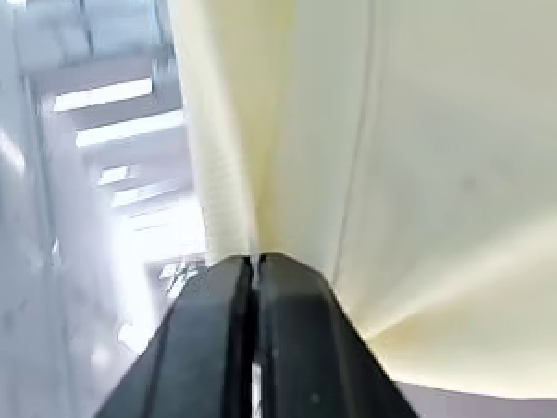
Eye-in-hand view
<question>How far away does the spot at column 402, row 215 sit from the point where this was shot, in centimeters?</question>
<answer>about 10.2 cm</answer>
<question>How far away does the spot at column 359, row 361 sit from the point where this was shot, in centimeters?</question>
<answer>about 6.5 cm</answer>
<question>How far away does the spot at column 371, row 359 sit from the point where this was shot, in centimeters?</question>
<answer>about 6.7 cm</answer>
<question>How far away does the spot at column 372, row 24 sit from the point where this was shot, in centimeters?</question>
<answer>about 11.1 cm</answer>
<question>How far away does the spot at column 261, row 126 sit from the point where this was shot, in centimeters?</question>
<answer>about 9.9 cm</answer>
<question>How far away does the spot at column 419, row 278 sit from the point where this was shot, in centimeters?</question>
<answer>about 10.0 cm</answer>
